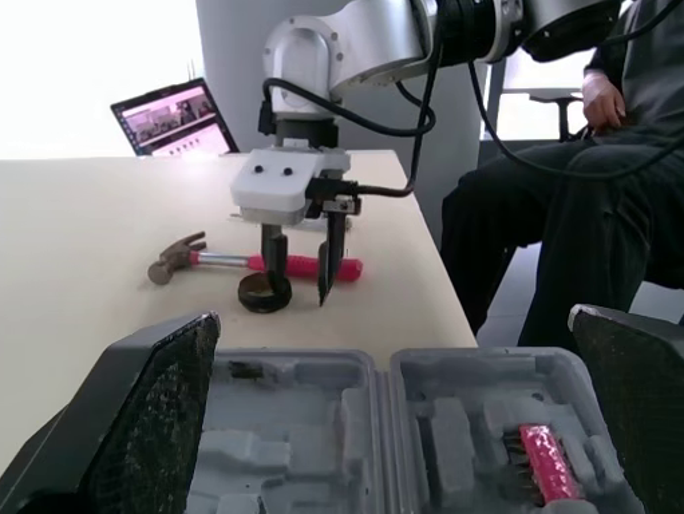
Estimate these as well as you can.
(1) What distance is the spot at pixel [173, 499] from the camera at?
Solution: Roughly 0.075 m.
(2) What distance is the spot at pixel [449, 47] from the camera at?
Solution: Roughly 0.352 m.
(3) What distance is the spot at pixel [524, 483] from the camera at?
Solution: Roughly 0.247 m.
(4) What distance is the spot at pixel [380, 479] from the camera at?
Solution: Roughly 0.238 m.
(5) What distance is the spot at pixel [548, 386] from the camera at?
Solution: Roughly 0.306 m.
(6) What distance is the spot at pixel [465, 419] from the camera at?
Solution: Roughly 0.279 m.
